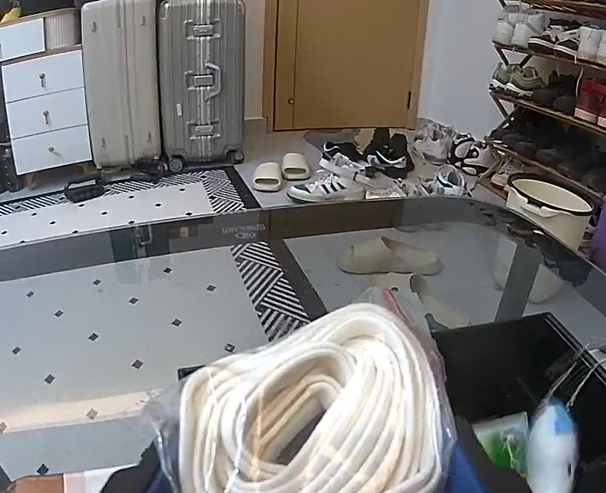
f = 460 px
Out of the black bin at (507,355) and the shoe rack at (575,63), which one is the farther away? shoe rack
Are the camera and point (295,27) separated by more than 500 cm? nope
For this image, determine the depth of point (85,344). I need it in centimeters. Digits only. 29
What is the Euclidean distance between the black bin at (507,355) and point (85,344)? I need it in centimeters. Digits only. 27
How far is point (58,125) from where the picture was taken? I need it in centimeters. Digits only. 164
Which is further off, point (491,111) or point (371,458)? point (491,111)
